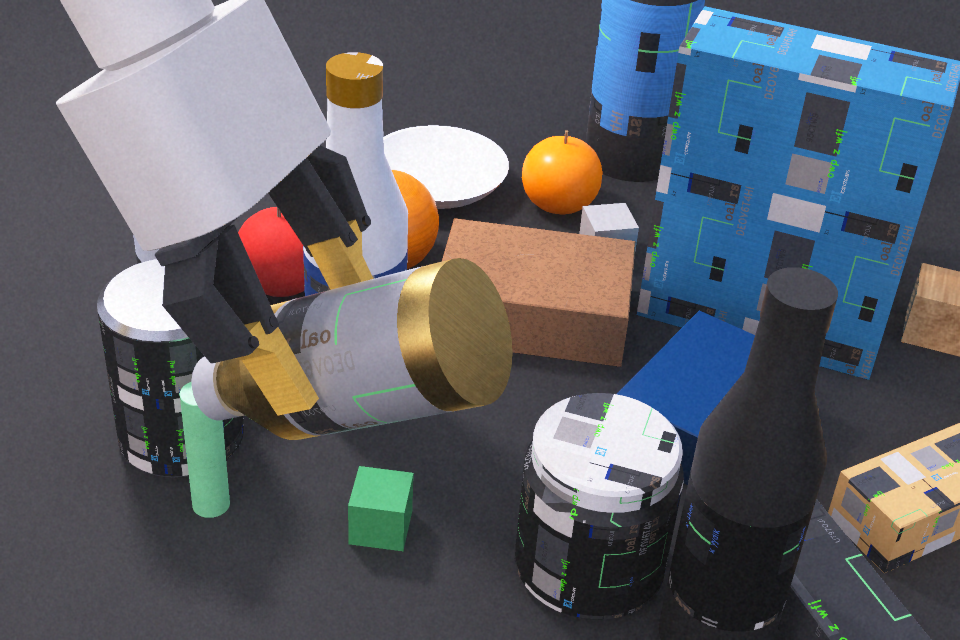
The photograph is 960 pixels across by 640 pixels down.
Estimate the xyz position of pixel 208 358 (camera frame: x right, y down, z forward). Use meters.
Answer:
(-0.105, 0.015, 0.521)

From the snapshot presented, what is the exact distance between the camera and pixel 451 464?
805 millimetres

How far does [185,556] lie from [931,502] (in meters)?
0.414

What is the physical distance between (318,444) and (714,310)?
282 millimetres

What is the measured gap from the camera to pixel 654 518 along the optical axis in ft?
2.210

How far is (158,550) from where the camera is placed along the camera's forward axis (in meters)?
0.741

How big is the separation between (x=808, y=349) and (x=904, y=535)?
0.709 ft

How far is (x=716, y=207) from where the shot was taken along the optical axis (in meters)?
0.855

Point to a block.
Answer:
(380, 508)

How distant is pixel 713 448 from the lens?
0.617 m

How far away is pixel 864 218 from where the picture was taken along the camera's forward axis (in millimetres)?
821

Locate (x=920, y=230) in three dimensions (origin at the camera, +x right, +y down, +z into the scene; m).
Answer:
(0.338, -0.069, 1.031)

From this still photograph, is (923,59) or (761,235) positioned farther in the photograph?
(761,235)

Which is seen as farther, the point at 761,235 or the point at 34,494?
the point at 761,235

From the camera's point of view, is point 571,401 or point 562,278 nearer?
point 571,401

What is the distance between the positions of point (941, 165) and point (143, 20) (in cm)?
79.7

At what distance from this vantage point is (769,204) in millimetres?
840

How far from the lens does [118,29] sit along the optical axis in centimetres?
49.1

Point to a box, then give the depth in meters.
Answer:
[554,287], 0.879 meters
